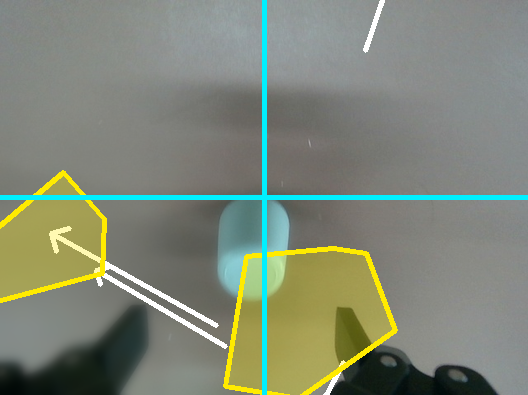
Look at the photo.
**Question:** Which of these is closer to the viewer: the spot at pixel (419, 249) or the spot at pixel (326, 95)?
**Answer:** The spot at pixel (326, 95).

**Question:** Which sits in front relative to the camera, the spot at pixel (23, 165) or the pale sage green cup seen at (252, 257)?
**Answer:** The pale sage green cup seen at (252, 257).

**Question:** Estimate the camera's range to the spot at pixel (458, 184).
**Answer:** 32.0 cm.

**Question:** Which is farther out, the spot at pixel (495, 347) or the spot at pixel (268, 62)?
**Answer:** The spot at pixel (495, 347).

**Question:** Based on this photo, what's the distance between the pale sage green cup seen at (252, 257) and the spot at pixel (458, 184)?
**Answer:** 22.5 cm.

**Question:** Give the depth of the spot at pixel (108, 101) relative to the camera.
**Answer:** 28.8 cm.

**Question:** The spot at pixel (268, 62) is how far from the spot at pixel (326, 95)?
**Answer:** 6.0 cm.

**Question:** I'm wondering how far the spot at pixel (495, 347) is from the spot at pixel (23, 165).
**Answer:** 59.1 cm.

